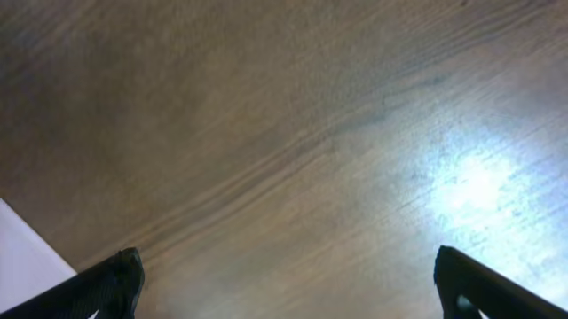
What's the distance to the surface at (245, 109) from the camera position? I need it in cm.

21.4 centimeters

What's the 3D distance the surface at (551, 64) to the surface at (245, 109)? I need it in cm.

22.7 centimeters

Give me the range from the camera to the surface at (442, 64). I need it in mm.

208 millimeters

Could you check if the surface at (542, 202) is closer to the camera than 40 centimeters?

Yes

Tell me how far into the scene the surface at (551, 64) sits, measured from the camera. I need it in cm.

21.0 centimeters

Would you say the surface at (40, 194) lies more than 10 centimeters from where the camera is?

Yes

